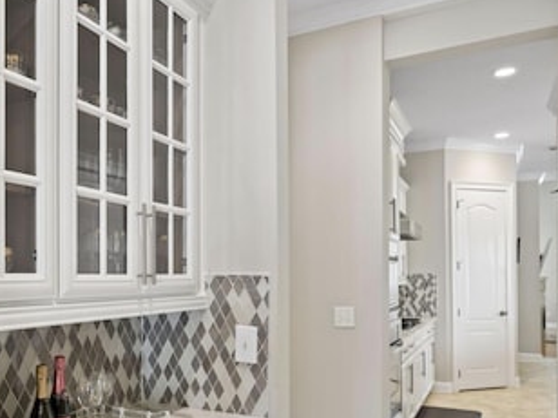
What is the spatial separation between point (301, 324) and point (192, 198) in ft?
5.58

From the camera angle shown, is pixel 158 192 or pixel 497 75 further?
pixel 497 75

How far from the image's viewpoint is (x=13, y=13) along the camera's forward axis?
4.15ft

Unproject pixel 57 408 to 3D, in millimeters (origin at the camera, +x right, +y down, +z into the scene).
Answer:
(-661, 593, 1502)

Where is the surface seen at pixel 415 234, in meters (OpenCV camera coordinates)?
(1.58, 0.32, 6.66)

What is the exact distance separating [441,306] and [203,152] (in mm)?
5439

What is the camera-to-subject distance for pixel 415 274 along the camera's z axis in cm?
697

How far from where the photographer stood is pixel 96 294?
1.45 meters

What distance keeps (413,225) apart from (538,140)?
1.76 metres

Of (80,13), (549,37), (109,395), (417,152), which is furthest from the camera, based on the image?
(417,152)

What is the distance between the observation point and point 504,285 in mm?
7205

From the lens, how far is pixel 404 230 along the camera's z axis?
6.20 m

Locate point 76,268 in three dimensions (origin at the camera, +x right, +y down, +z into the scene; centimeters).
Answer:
(-54, 16, 138)

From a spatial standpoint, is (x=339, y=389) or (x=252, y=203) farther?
(x=339, y=389)

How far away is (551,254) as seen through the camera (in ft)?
32.2

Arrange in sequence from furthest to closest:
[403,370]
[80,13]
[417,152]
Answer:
[417,152] → [403,370] → [80,13]

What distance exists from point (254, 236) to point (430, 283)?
5.32 metres

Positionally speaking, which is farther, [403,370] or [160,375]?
[403,370]

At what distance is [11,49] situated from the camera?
1254mm

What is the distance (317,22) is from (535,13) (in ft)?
3.87

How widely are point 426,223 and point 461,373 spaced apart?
6.13ft

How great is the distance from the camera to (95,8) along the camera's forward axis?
1550 mm

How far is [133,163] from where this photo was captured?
1657mm
